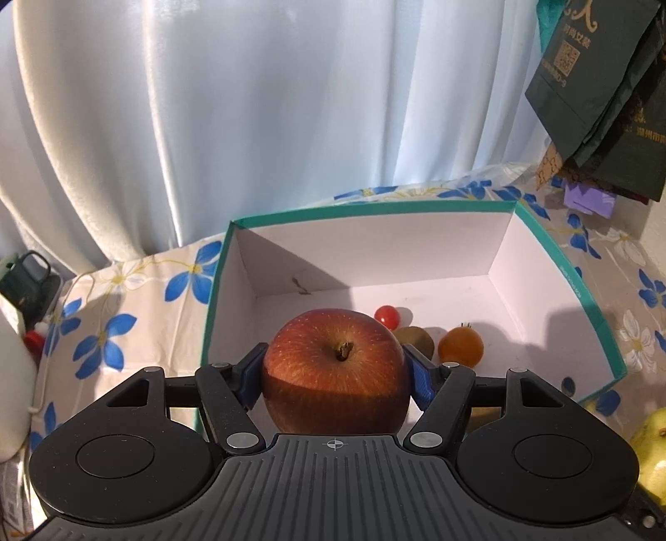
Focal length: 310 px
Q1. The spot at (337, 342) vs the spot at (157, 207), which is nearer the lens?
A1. The spot at (337, 342).

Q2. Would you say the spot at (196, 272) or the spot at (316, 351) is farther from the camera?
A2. The spot at (196, 272).

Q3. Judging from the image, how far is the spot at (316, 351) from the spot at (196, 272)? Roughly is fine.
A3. 31 cm.

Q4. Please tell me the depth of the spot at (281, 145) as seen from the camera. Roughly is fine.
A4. 38 cm.

